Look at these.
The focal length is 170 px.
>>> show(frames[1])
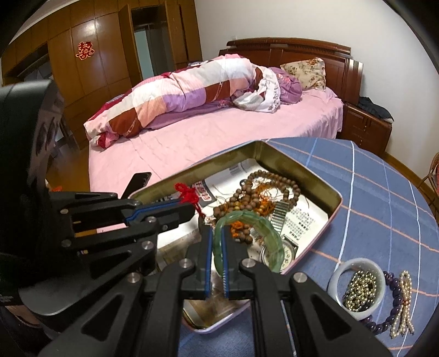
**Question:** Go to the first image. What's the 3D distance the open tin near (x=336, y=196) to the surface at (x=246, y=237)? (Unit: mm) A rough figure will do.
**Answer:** 116 millimeters.

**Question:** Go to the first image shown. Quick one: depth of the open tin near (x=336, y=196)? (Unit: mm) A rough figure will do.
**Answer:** 156 millimeters.

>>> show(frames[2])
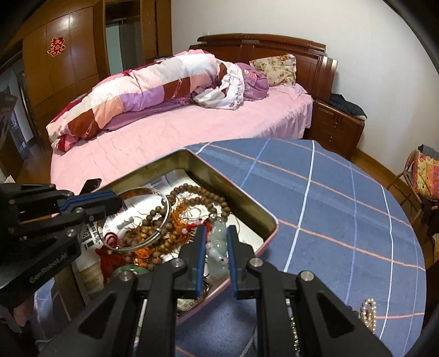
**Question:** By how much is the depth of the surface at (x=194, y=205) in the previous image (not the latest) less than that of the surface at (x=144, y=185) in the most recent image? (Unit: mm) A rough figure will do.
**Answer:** 49 millimeters.

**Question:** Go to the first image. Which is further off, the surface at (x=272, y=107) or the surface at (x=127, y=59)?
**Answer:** The surface at (x=127, y=59).

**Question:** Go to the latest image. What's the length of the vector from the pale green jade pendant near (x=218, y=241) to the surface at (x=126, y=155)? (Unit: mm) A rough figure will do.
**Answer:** 557 millimeters.

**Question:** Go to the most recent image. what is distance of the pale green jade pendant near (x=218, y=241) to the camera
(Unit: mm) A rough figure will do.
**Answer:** 104 millimeters.

